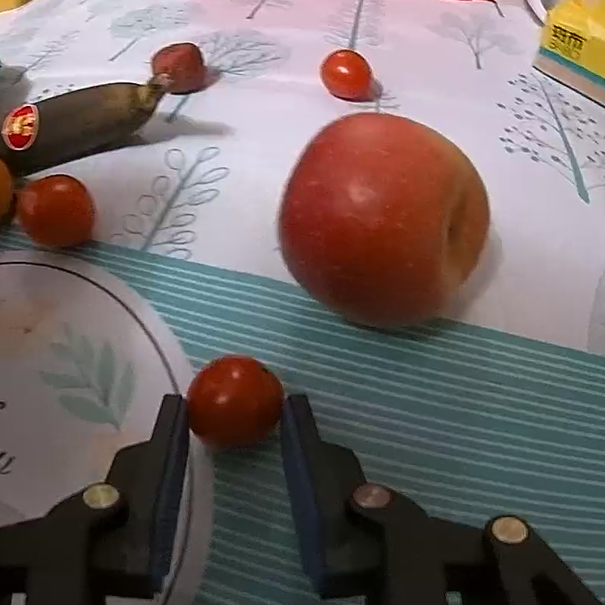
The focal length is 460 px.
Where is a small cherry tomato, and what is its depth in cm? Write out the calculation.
Pixel: (235, 400)
Endpoints: (235, 354), (235, 448)
Apparent size = 448 - 354 = 94 px
Physical size ≈ 2.6 cm
Depth = focal length · physical size / apparent size = 460 · 2.6 / 94 = 12.7 cm
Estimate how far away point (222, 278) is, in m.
0.17
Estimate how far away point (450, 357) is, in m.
0.14
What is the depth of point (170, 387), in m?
0.15
